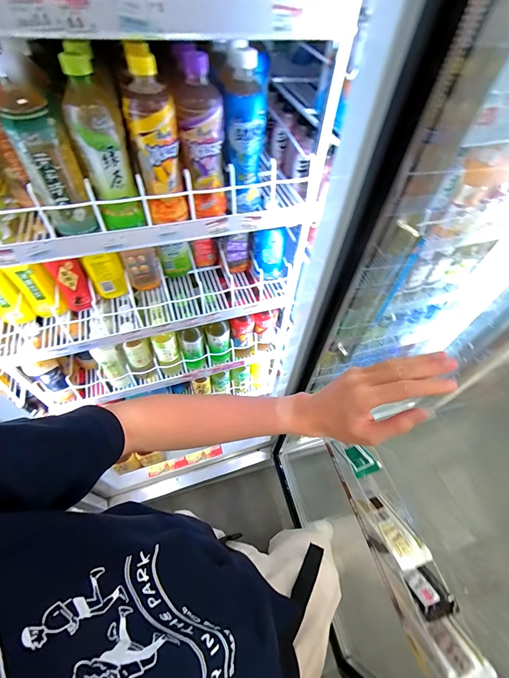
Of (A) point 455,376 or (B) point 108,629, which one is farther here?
(A) point 455,376

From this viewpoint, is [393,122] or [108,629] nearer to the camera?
[108,629]

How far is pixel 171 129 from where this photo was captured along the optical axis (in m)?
0.406

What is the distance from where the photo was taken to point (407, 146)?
11.80 inches

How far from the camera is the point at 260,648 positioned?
12.40 inches

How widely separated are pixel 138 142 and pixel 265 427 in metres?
0.422

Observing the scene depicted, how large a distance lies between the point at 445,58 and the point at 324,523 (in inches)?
55.00

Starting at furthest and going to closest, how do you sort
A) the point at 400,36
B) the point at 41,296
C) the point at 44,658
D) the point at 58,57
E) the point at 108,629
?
the point at 41,296 > the point at 58,57 > the point at 400,36 > the point at 108,629 > the point at 44,658

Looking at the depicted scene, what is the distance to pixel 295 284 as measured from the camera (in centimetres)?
75.7

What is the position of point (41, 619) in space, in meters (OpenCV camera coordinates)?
(-0.135, 0.179, 0.186)

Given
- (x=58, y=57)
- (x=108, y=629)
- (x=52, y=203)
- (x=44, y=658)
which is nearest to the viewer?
(x=44, y=658)

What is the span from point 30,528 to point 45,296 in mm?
564

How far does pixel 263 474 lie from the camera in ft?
4.528

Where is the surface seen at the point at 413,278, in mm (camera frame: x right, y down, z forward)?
(492, -188, 904)

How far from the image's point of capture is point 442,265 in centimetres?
90.5

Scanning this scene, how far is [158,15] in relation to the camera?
0.988ft

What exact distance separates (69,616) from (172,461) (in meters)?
1.042

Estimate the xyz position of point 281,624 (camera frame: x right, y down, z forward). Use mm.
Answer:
(38, 398, 407)

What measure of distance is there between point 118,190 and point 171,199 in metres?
0.079

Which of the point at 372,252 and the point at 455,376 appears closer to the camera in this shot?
the point at 372,252

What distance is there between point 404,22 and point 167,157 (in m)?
0.312

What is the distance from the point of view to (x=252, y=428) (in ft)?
1.188

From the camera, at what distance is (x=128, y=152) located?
420mm
